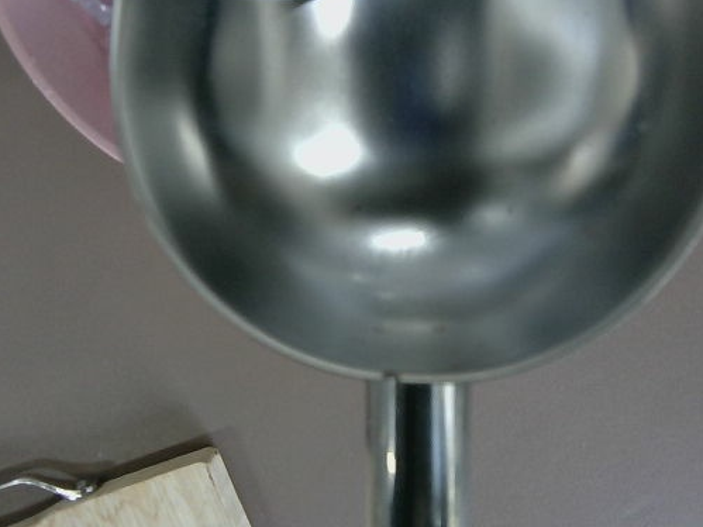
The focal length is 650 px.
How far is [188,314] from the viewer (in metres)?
0.305

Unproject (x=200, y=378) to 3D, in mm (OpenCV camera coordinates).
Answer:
(-71, 54, 310)

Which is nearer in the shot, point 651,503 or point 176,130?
point 176,130

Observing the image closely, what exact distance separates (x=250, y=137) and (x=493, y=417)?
8.20 inches

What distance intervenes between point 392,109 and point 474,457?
8.25 inches

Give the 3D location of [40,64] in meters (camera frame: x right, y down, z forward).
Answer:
(-0.094, -0.061, 0.195)

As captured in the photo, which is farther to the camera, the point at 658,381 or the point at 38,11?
the point at 658,381

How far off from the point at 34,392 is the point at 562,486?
25.5 cm

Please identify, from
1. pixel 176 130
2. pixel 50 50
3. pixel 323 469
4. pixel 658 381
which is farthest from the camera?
pixel 323 469

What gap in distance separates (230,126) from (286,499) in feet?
0.749

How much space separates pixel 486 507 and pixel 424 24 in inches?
9.44

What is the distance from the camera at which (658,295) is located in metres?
0.285

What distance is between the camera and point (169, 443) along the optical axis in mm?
318

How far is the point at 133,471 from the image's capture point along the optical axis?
1.057 feet

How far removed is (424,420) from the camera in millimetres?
109

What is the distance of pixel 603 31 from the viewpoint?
13.9cm

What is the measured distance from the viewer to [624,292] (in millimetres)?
128

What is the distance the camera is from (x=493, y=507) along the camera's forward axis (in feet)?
1.014

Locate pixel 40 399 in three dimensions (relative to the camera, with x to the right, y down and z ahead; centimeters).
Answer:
(-15.1, 6.6, 32.0)

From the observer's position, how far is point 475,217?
5.48 inches

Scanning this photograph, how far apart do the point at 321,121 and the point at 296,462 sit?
0.213 metres

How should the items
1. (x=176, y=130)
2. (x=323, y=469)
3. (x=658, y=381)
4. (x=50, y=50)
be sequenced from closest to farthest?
(x=176, y=130) < (x=50, y=50) < (x=658, y=381) < (x=323, y=469)

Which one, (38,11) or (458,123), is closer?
(458,123)
